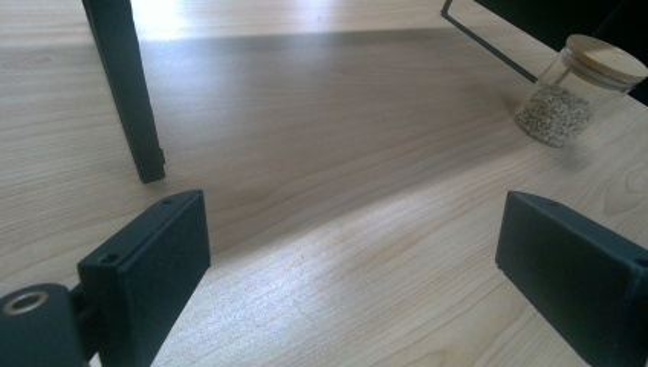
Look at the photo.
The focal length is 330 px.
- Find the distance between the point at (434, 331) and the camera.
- 15 centimetres.
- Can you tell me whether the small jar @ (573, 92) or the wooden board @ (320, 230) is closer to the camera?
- The wooden board.
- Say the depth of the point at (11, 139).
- 18 centimetres.
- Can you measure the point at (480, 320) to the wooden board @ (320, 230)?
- 9 centimetres.
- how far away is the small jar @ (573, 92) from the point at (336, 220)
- 22 centimetres.
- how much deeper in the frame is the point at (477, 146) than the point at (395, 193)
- 6 centimetres.
